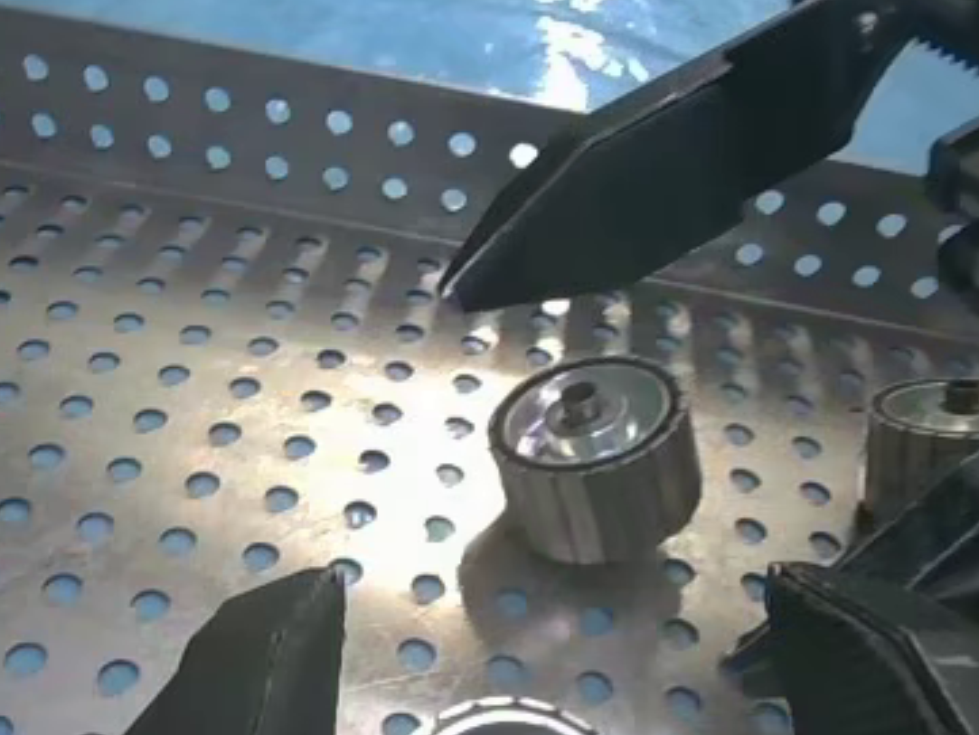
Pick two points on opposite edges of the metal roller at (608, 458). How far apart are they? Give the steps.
Actual size ~ 3.3 cm
Edges: (504, 485), (693, 438)
Size in pixels = sqrt((693 - 504)**2 + (485 - 438)**2) = 195 px
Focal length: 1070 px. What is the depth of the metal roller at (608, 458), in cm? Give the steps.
Distance from the camera = focal length * actual size / size in pixels = 1070 * 3.3 / 195 = 18.1 cm
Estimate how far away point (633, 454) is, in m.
0.17
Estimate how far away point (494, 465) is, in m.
0.21
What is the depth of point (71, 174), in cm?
26.5
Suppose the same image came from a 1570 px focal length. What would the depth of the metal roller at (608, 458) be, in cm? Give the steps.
Distance from the camera = focal length * actual size / size in pixels = 1570 * 3.3 / 195 = 26.6 cm
